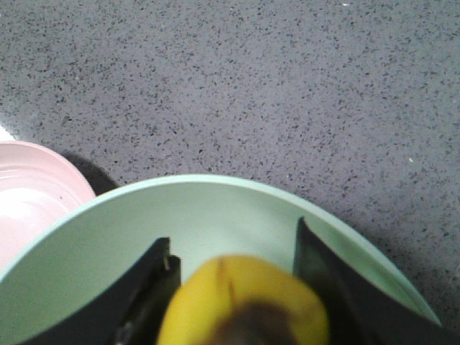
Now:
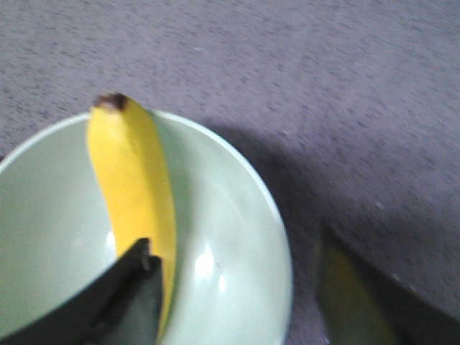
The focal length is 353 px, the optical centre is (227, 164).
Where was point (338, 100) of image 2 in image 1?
out of view
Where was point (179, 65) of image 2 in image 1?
[327, 128]
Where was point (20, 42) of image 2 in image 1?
[155, 42]
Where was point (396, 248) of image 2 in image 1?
out of view
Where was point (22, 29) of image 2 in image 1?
[162, 29]
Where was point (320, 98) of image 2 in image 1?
out of view
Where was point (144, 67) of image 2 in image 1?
[282, 115]
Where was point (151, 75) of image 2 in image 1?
[288, 127]
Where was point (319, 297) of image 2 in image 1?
on the gripper
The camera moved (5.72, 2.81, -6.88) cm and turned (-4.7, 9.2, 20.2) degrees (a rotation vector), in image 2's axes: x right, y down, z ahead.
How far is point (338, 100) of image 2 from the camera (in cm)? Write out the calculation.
Same point in image 1: out of view, so can't triangulate
Depth by eye ≈ 29.9 cm
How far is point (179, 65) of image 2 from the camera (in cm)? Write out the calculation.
Same point in image 1: (327, 128)
Lens distortion: small
With the camera's turn undone = (327, 128) rotated by (4.7, -9.2, -20.2) degrees = (247, 78)
Shift in x = 247 − 179 = 68 px
Pixels from centre = 247 − 227 = 20 px
Depth = (focal length × move right − pixels from centre × move ahead) / shift = (353 × 5.72 − 20 × (-6.88)) / 68 = (2019.16 − (-137.6)) / 68 = 2156.76 / 68 = 31.7 cm
